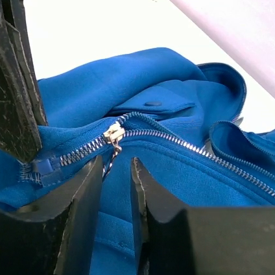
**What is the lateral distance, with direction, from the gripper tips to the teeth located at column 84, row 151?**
Left 0.017 metres.

